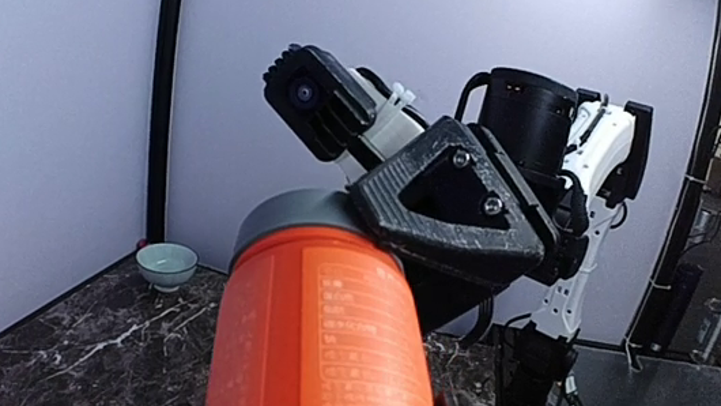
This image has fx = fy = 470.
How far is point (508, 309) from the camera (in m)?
0.802
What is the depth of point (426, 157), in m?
0.149
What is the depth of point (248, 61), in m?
0.849
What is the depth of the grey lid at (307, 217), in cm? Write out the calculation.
Real size ≈ 3.2 cm
Endpoints: (238, 235), (352, 206)
Size in pixels = √((352 − 238)² + (235 − 206)²) = 118 px
Distance = focal length × real size / size in pixels = 470 × 3.2 / 118 = 12.7 cm
